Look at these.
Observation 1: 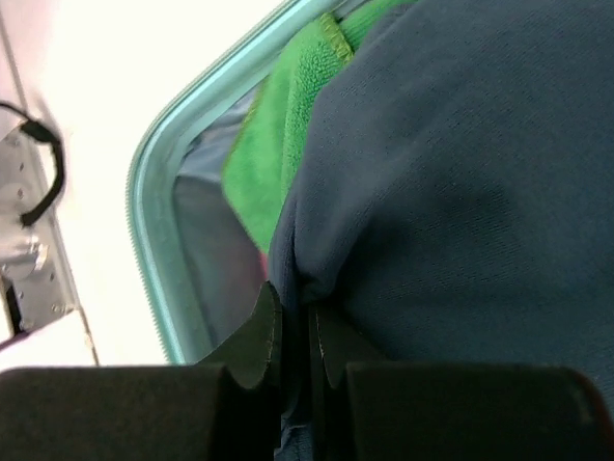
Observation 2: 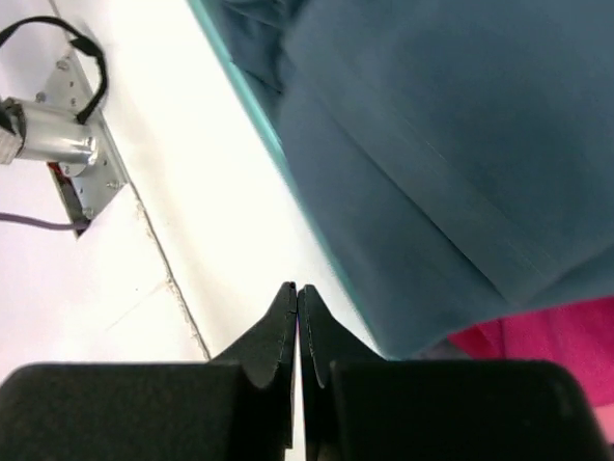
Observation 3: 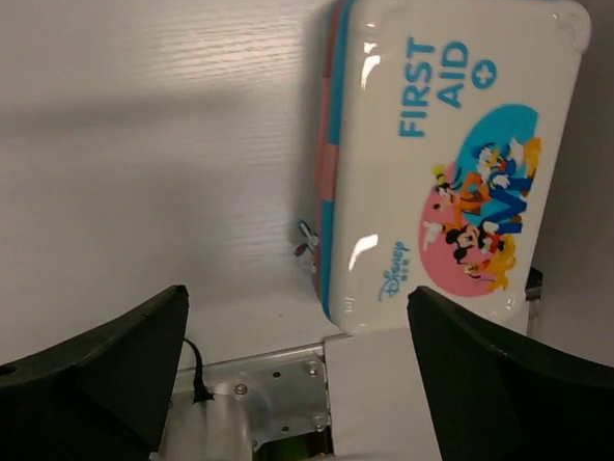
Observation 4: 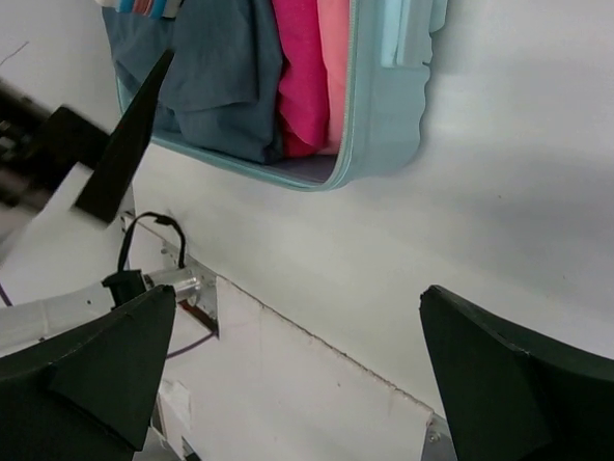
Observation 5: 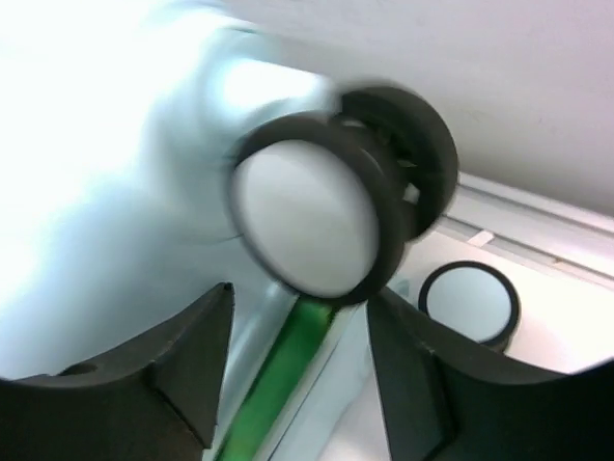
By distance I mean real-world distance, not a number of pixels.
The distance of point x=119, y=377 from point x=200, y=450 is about 5 centimeters.
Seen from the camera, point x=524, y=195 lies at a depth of 30 centimeters.
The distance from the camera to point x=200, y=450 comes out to 11 centimeters.
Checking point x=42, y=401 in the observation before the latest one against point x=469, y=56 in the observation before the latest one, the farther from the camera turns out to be point x=469, y=56 in the observation before the latest one.
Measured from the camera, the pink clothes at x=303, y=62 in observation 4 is 31 centimeters away.
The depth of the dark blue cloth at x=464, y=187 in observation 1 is 10 centimeters.
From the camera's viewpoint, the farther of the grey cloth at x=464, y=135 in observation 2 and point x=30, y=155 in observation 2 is point x=30, y=155 in observation 2.
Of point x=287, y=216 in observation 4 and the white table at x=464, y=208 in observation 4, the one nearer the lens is the white table at x=464, y=208 in observation 4.
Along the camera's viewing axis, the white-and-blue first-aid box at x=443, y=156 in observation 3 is 23 centimeters out.
